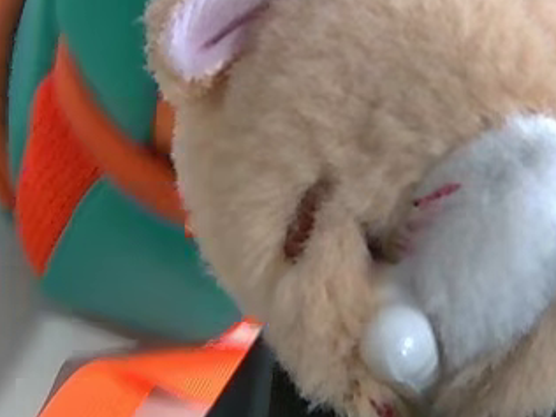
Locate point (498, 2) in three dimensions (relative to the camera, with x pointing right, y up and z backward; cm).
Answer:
(2.1, 1.9, -6.4)

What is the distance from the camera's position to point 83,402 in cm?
23.6

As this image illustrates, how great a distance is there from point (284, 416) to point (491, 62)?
38 mm

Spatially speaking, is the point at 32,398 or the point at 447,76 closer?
the point at 447,76

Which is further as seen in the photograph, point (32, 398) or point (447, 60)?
point (32, 398)

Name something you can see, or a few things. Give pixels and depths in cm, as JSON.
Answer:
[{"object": "charm", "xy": [407, 166], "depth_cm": 6.4}]

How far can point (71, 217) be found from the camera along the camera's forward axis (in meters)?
0.192

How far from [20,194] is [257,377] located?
0.486 ft

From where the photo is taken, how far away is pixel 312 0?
0.069m

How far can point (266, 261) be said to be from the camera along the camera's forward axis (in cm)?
6.8

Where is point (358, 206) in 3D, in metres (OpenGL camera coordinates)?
(0.008, 0.000, -0.065)

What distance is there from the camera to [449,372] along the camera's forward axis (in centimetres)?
6.2

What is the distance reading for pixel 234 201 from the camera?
69 mm

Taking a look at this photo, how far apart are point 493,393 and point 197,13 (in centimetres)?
4.6

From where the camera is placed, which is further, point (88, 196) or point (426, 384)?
point (88, 196)

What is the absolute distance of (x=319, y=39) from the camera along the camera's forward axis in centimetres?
6.7

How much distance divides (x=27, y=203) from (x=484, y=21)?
161 mm

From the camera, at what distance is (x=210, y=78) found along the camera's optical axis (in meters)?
0.071
